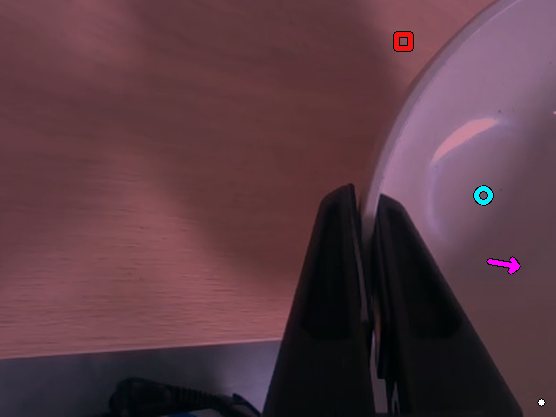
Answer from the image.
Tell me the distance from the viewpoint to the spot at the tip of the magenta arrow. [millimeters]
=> 165
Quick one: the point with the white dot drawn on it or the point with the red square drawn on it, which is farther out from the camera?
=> point with the red square drawn on it
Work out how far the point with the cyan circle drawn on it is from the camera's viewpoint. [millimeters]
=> 159
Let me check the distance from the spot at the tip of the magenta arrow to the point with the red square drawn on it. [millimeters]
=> 103
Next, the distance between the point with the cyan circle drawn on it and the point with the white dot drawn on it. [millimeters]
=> 78
